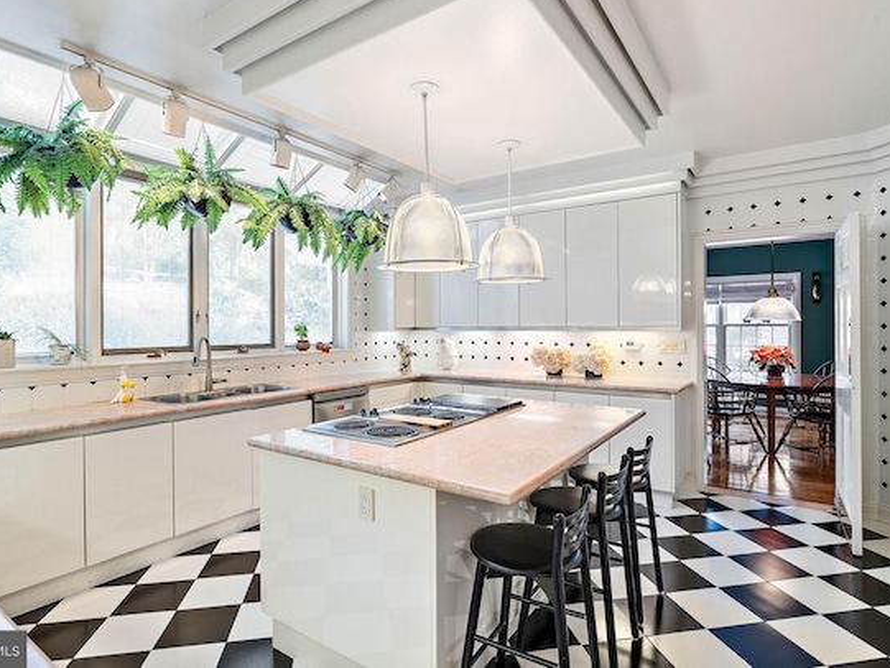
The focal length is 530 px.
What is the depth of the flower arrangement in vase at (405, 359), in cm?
509.0
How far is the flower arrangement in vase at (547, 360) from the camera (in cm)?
451.6
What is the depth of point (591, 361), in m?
4.34
